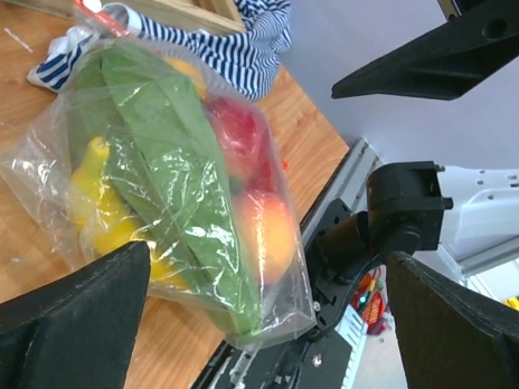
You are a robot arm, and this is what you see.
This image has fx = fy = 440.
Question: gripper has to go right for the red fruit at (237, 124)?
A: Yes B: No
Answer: B

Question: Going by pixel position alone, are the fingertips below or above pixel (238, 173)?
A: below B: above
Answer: A

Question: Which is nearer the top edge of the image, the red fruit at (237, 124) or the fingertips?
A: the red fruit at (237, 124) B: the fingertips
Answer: A

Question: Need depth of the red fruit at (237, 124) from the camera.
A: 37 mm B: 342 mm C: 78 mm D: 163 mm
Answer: B

